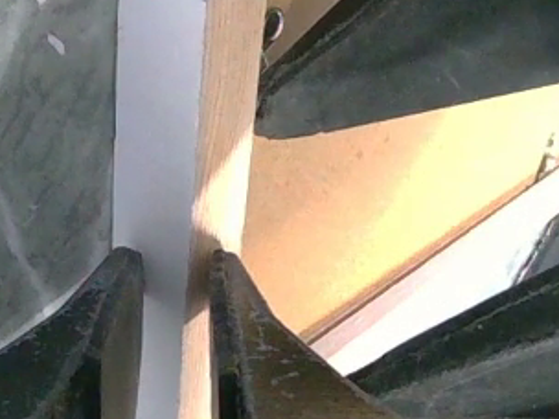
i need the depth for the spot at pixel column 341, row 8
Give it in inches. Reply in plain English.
The scene depth at the spot at pixel column 341, row 8 is 5.7 inches.
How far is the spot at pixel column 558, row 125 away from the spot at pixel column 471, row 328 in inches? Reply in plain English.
The distance from the spot at pixel column 558, row 125 to the spot at pixel column 471, row 328 is 9.4 inches.
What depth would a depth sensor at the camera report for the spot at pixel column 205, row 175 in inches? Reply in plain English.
The scene depth at the spot at pixel column 205, row 175 is 5.4 inches.
